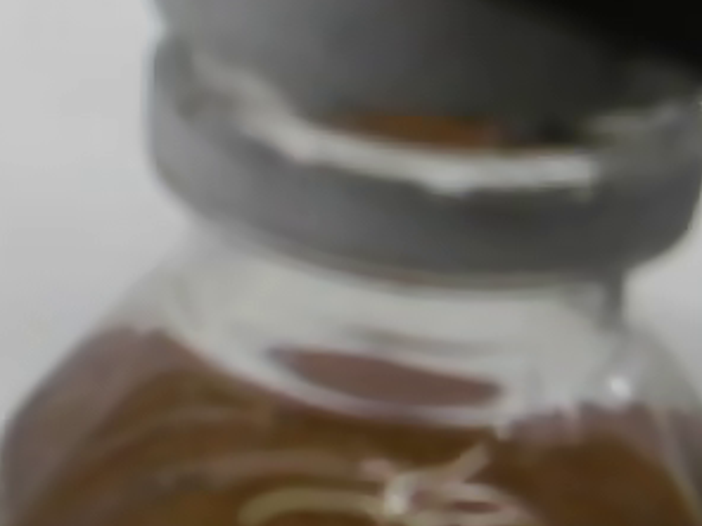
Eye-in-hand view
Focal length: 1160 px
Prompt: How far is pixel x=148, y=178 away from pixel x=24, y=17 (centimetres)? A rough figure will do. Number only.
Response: 21

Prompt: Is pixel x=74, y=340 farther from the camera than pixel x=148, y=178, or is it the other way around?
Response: pixel x=148, y=178

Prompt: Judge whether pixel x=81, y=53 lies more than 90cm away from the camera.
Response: No.

